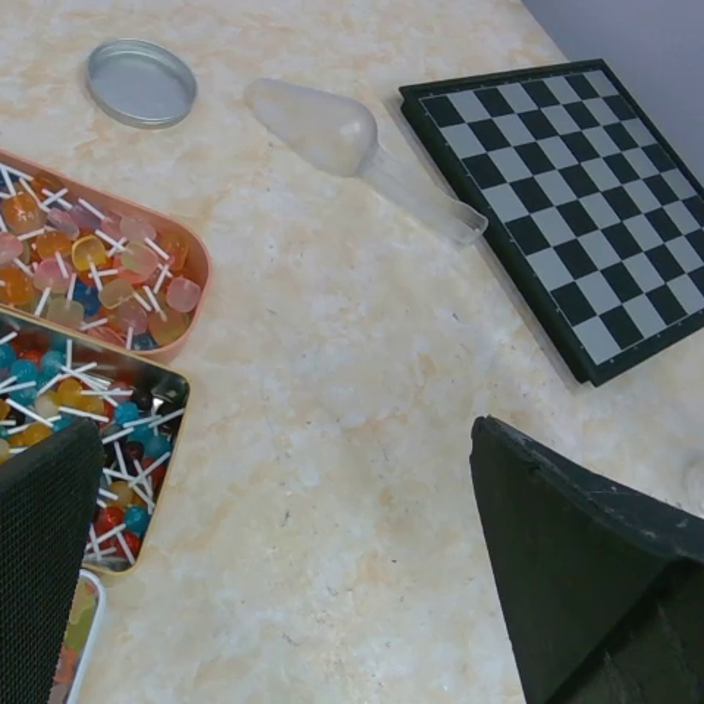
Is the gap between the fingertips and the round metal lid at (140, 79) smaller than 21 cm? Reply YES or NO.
NO
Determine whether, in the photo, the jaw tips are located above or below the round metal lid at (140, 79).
below
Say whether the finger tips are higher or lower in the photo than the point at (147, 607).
higher
